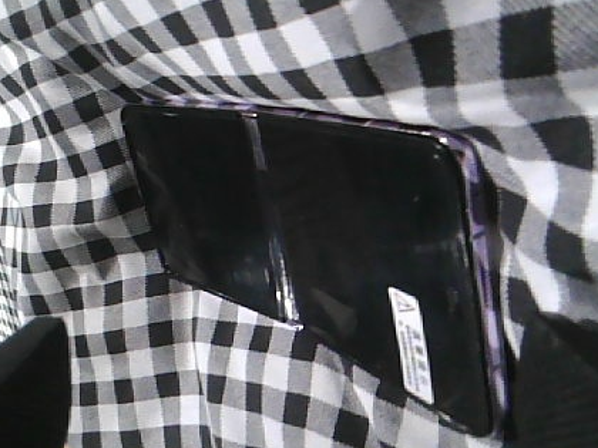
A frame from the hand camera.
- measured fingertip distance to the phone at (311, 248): 72 mm
